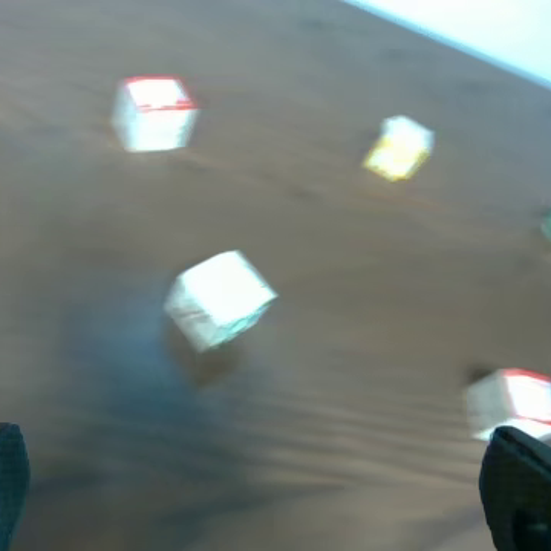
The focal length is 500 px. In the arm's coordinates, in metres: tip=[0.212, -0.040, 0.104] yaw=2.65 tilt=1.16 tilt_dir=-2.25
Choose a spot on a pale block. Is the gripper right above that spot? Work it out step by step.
Pale block: at (221, 297)
Spot straight below the gripper: (126, 548)
Offset right in the picture ≈ 0.020 m
Offset up in the picture ≈ 0.096 m
Picture right, in the arm's axes = (cos(yaw), sin(yaw)) = (cos(2.65), sin(2.65)) = (-0.882, 0.472)
Picture up, in the arm's axes = (-sin(yaw), cos(yaw)) = (-0.472, -0.882)
Move = offset right × picture right + offset up × picture up = 0.020 × (-0.882, 0.472) + 0.096 × (-0.472, -0.882) = (-0.063, -0.075) m
New position = tip + move = (0.212, -0.040) + (-0.063, -0.075) = (0.149, -0.115) m
Distance to move = √((-0.063)² + (-0.075)²) = 0.098 m
Lined up (within 0.02 m)? 0.098 ≥ 0.02, so no
